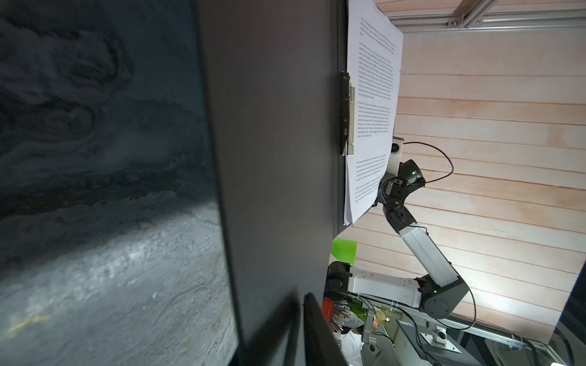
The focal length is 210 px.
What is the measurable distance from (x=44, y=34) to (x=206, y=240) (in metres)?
0.132

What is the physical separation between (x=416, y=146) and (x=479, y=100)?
227mm

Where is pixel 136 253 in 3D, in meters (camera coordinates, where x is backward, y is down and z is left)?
(-0.111, 0.033, 0.081)

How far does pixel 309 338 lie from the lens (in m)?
0.071

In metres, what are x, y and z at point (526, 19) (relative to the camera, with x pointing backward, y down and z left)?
(-0.622, -0.478, -0.726)

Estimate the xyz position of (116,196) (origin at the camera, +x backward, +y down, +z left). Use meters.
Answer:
(-0.096, 0.003, 0.080)

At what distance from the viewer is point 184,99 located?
12.4cm

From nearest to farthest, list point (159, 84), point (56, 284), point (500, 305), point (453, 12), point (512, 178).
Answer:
point (56, 284) → point (159, 84) → point (453, 12) → point (512, 178) → point (500, 305)

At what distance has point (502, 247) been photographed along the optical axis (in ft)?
2.581

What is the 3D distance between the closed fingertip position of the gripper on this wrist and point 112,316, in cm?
8.8

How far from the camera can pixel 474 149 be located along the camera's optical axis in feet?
2.441

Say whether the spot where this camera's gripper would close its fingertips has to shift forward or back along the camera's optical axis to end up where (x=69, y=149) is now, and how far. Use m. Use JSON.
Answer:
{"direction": "back", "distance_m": 0.017}

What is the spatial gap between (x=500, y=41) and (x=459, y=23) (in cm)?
14.5

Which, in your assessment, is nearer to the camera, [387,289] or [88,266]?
[88,266]

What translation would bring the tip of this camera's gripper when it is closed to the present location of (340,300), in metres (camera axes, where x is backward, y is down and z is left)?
(-0.890, 0.453, -0.261)

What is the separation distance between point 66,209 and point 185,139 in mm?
65

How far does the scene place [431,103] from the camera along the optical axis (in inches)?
29.55

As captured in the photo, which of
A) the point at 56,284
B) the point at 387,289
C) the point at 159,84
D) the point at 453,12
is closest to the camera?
the point at 56,284

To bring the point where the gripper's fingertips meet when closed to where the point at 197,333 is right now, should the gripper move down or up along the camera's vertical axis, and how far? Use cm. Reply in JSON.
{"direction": "down", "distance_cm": 6.6}

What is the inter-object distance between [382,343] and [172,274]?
117.6 cm

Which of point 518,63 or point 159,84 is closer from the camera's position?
point 159,84

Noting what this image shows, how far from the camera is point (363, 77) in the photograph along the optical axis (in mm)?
246

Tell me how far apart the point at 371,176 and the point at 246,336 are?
303 millimetres

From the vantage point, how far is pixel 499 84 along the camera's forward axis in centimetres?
68.7

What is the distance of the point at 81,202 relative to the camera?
84mm

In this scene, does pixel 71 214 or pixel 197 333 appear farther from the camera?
pixel 197 333

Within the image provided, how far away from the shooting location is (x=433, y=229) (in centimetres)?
84.6
